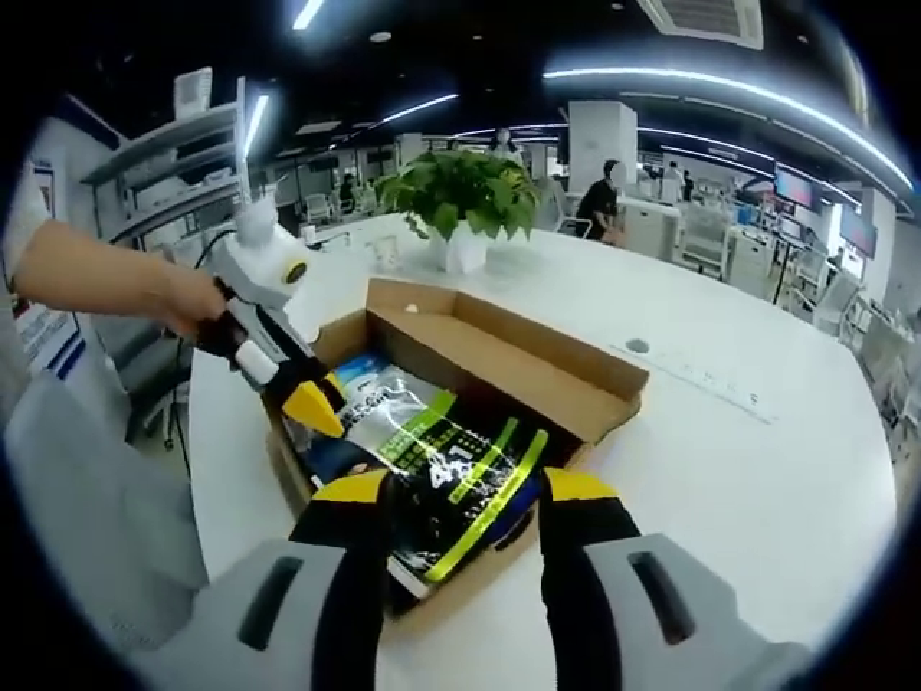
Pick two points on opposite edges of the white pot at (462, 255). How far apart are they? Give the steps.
Real size ≈ 14.0 cm
Edge pixels: (434, 254), (490, 241)
Size in the image = √((490 - 434)² + (254 - 241)²) = 57 px
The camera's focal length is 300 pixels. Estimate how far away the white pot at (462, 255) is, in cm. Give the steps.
Distance from the camera = focal length · real size / size in the image = 300 · 14.0 / 57 = 73.7 cm
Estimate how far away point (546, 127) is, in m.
4.629
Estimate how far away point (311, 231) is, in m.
1.218
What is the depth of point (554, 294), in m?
0.583
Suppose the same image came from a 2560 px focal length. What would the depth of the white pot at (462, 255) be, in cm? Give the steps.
Distance from the camera = focal length · real size / size in the image = 2560 · 14.0 / 57 = 628.8 cm
